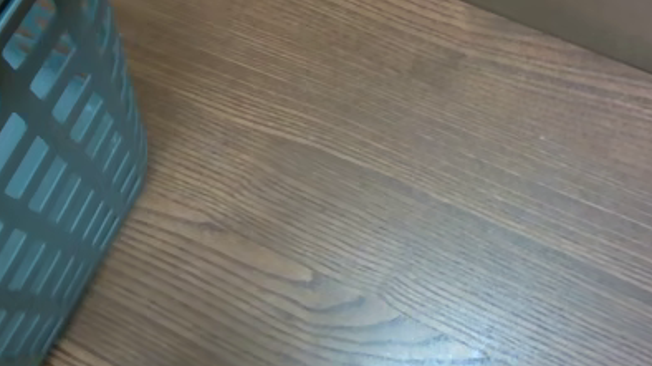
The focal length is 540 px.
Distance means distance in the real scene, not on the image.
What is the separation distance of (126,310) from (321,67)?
9.51 inches

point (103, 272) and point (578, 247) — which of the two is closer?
point (103, 272)

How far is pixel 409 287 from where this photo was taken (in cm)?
39.1

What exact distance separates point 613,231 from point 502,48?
163 millimetres

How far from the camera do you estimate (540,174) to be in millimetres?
428

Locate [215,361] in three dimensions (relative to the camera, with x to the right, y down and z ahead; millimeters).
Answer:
(-77, 125, 360)

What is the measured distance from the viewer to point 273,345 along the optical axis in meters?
0.37

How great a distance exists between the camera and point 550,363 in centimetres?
38.3

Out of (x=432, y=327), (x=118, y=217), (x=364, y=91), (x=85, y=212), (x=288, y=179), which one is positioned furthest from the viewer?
(x=364, y=91)

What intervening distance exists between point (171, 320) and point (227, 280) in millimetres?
49

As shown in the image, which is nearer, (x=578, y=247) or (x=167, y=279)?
(x=167, y=279)

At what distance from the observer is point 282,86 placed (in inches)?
17.04

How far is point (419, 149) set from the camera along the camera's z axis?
42.6cm

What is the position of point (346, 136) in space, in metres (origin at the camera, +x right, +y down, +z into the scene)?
(0.014, -0.035, 0.424)

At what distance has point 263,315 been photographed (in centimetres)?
37.4

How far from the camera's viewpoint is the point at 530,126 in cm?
44.0

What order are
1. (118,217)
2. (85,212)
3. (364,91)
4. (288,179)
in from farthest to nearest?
(364,91)
(288,179)
(118,217)
(85,212)

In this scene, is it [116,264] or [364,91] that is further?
[364,91]

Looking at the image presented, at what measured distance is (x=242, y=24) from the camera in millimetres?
448

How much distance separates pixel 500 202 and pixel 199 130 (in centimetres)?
23.4

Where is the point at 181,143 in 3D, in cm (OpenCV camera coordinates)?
(-11.3, -3.1, 41.0)

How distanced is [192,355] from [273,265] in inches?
3.36

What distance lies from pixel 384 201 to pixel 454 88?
0.360 ft
